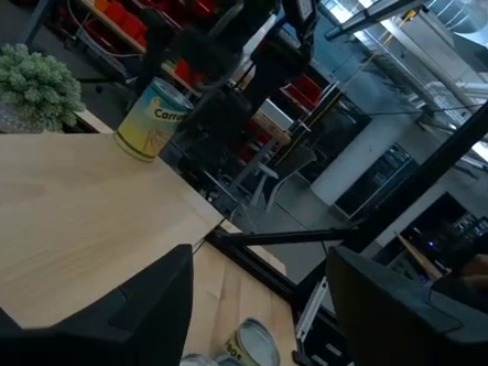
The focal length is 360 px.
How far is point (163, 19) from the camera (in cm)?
44.0
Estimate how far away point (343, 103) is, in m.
4.099
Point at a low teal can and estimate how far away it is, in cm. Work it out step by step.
Pixel: (161, 108)
Edge pixels: (129, 154), (176, 88)
Span in pixels = sqrt((176 - 129)^2 + (154 - 88)^2) = 81 px
Physical span: about 10.8 cm
Depth = focal length * physical span / span in pixels = 360 * 10.8 / 81 = 48.0 cm
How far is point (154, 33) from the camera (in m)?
0.440
